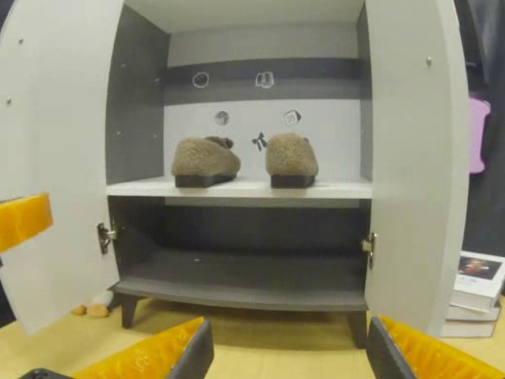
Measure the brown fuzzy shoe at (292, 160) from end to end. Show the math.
Physical size ≈ 7.1 cm
Edge pixels: (266, 160), (316, 160)
Size in pixels = 316 - 266 = 50 px
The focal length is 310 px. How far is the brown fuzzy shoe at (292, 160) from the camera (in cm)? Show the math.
Depth = focal length × physical size / size in pixels = 310 × 7.1 / 50 = 44.0 cm
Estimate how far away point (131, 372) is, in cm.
9.0
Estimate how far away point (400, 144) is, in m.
0.326
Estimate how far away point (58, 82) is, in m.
0.340
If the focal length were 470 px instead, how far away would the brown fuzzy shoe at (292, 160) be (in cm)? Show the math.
Depth = focal length × physical size / size in pixels = 470 × 7.1 / 50 = 66.7 cm
